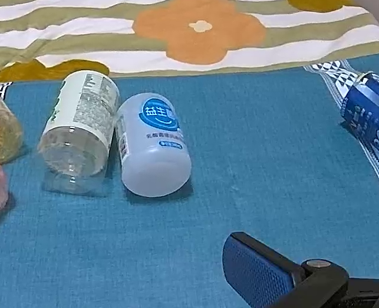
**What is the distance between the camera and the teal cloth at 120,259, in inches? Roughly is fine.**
About 14 inches

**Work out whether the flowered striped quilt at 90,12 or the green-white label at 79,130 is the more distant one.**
The flowered striped quilt

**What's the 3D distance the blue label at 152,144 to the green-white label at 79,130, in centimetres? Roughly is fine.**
About 6 centimetres

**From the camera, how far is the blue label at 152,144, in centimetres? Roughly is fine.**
About 35 centimetres

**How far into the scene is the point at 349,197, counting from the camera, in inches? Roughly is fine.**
About 16 inches

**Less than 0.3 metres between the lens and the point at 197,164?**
No

